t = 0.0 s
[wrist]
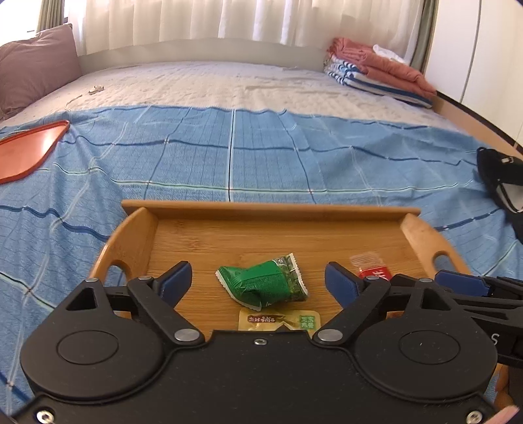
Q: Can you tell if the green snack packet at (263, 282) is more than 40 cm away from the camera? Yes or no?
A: no
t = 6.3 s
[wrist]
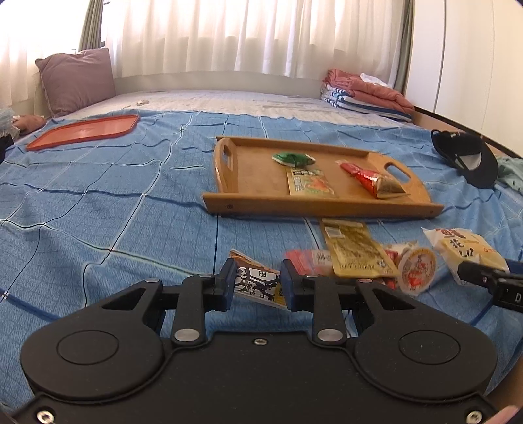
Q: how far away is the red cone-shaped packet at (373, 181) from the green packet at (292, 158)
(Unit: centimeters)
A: Approximately 14.1 cm.
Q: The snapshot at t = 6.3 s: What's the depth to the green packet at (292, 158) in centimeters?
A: 41.0 cm from the camera.
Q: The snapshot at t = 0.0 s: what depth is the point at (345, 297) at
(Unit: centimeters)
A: Looks like 10.8 cm.
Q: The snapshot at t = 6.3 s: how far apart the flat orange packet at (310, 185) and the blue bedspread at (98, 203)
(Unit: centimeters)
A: About 29.4 cm, straight-line.
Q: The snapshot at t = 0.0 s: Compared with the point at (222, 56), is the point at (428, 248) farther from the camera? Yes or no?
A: no
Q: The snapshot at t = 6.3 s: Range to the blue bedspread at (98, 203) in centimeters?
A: It's about 27.3 cm away.
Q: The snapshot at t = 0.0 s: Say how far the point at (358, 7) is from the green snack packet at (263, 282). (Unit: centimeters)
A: The distance is about 161.4 cm.
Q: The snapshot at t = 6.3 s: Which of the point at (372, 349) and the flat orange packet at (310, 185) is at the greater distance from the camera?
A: Looks like the flat orange packet at (310, 185).
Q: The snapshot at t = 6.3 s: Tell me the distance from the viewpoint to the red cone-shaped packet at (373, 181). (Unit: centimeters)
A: Somewhere near 33.8 cm.
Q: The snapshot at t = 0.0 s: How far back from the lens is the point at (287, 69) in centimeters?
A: It's about 115.2 cm away.
